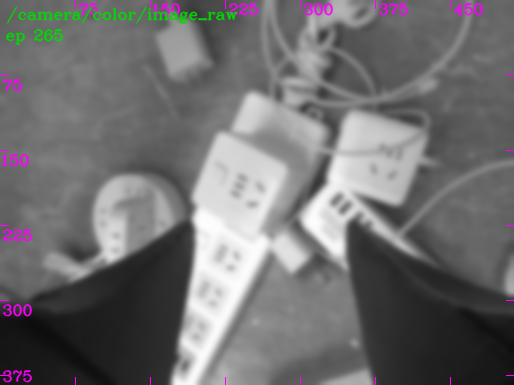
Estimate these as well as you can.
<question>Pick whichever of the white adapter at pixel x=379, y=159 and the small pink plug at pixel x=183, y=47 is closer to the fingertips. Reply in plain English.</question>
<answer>The white adapter is the nearer one.</answer>
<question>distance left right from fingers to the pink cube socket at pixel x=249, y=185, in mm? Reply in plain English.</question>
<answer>My estimate is 15 mm to the left.</answer>
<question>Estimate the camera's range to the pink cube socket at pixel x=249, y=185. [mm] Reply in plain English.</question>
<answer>About 250 mm from the camera.</answer>
